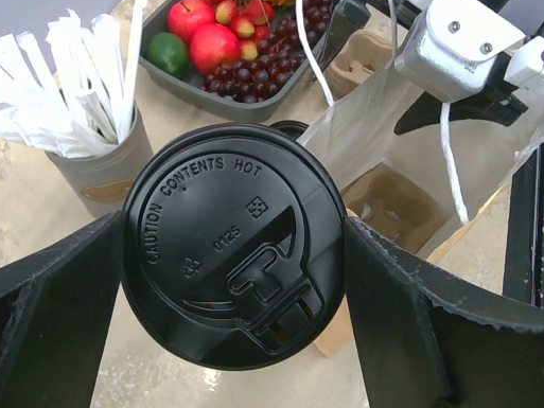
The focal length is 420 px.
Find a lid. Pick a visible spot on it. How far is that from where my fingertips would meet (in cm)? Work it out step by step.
Where the fingertips would meet: pixel (232, 225), depth: about 14.8 cm
Lid: pixel (232, 260), depth: about 14.3 cm
Ahead = object depth - fingertip depth = 14.3 - 14.8 = -0.5 cm
Right of the fingertips: about 0.1 cm
Down from the fingertips: about 1.1 cm
Straight-line distance = sqrt(ahead^2 + right^2 + down^2) = sqrt((-0.5)^2 + 0.1^2 + 1.1^2) = 1.2 cm
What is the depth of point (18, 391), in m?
0.078
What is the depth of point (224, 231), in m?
0.144
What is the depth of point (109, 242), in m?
0.128
